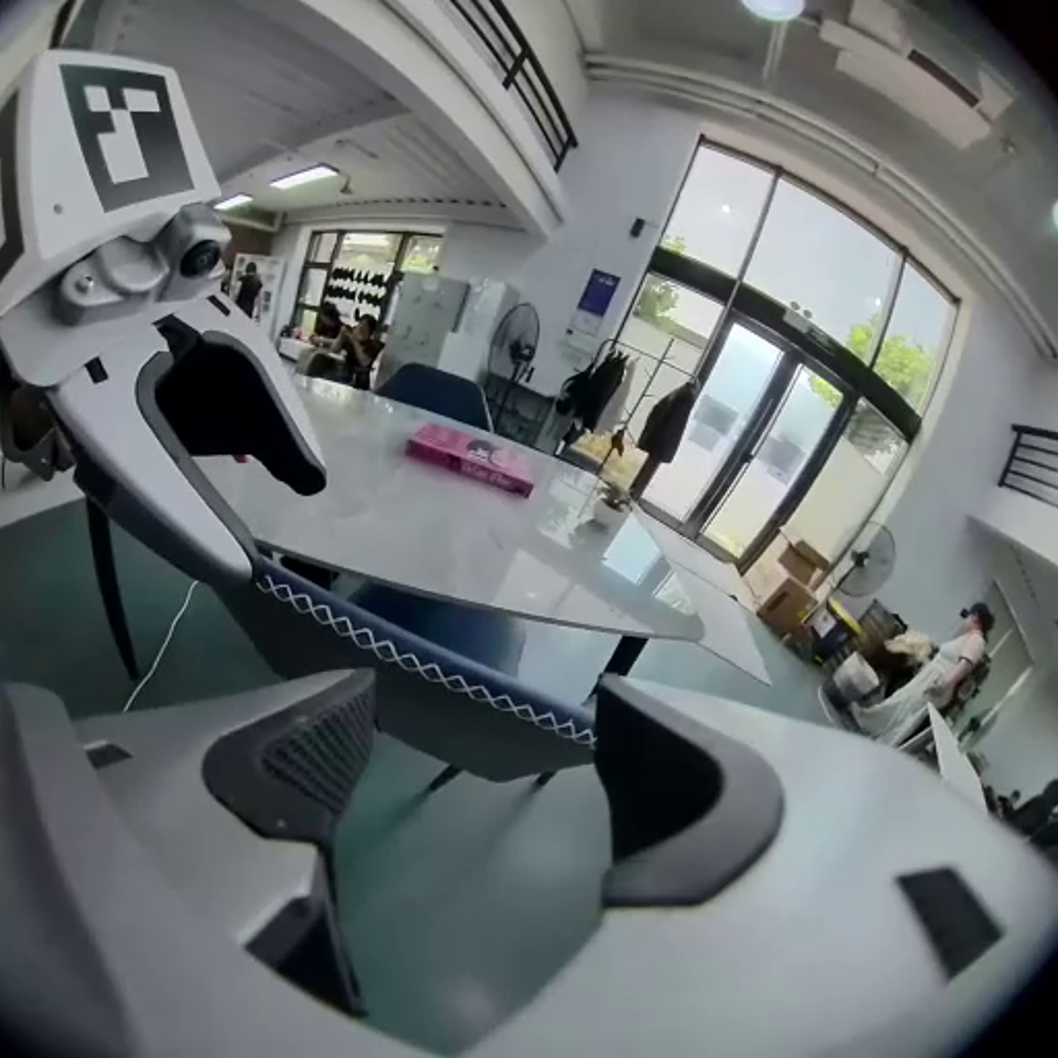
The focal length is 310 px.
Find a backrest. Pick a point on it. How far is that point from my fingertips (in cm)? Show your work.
Where the fingertips would meet: at (465, 673), depth ~ 10.7 cm
Backrest: at (424, 387), depth ~ 99.6 cm
Ahead = object depth - fingertip depth = 99.6 - 10.7 = 88.9 cm
Right of the fingertips ~ -19.6 cm
Down from the fingertips ~ -52.2 cm
Straight-line distance = sqrt(ahead**2 + right**2 + down**2) = sqrt(88.9**2 + (-19.6)**2 + (-52.2)**2) = 104.9 cm
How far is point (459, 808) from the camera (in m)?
0.67
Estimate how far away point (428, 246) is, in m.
3.47
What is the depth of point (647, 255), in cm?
237.6
